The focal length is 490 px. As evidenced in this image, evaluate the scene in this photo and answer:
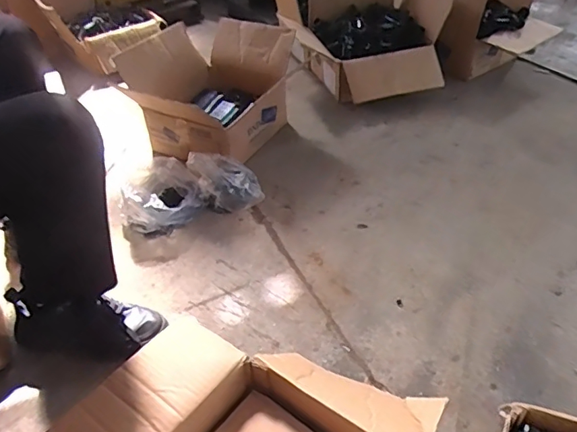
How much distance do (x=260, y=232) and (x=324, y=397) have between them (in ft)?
1.692

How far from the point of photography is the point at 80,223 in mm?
835

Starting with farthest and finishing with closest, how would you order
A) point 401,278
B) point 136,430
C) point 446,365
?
point 401,278, point 446,365, point 136,430

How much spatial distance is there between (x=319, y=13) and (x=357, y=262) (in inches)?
38.68

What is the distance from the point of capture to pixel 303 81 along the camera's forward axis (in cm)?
159.8

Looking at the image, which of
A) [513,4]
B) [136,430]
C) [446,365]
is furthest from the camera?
[513,4]

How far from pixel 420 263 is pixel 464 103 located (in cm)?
71.5

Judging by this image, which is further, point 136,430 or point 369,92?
point 369,92

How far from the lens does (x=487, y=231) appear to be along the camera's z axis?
1060 mm

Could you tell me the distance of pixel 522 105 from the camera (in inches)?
58.24

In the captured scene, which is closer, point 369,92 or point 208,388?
point 208,388

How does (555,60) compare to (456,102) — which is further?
(555,60)

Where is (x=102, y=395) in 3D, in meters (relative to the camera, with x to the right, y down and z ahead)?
(-0.246, 0.238, 0.651)

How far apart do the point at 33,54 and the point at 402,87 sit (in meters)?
1.011

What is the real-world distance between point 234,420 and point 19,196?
0.425m

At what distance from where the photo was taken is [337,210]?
45.17 inches

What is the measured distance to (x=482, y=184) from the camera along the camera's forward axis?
46.90 inches

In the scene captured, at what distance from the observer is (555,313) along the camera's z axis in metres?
0.891

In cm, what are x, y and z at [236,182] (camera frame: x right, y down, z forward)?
(-12.0, -7.8, 114.8)

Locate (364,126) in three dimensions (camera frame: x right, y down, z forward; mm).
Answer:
(226, -268, 1466)

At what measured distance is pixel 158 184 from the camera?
1.205m

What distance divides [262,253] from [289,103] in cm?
65.6

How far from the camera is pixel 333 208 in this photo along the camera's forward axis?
3.786 ft
